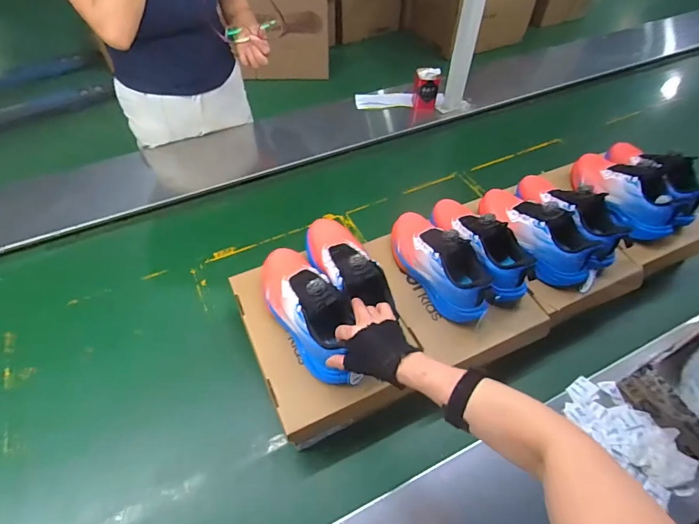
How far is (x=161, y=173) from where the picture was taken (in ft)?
3.59

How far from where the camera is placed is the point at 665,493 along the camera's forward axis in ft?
2.03

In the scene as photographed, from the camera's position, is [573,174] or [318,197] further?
[318,197]

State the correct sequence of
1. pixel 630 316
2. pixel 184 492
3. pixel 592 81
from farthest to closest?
1. pixel 592 81
2. pixel 630 316
3. pixel 184 492

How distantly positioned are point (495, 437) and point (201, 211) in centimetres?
89.0

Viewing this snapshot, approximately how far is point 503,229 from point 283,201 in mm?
594

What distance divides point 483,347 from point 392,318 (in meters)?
0.20

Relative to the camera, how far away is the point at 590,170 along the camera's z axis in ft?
2.87

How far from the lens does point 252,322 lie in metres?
0.70

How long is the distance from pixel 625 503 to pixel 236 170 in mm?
1155

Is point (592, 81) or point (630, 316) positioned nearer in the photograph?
point (630, 316)

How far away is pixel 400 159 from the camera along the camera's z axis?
1.20 m

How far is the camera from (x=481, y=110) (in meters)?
1.26

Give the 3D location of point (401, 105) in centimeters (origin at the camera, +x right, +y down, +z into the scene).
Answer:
(16.8, -50.6, 128.8)

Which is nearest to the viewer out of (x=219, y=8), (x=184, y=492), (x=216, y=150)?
(x=184, y=492)

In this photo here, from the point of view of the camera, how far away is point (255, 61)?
89.2cm

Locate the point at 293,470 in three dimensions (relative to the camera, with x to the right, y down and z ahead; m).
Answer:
(-0.094, 0.348, 0.664)

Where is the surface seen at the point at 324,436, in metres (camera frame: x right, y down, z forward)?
(-0.044, 0.301, 0.686)

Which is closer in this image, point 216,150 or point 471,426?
point 471,426

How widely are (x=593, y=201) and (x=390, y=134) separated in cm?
64.8

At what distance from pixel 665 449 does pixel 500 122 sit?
37.54 inches

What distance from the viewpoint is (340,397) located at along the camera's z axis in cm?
62.3

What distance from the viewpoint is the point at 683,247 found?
2.574 feet
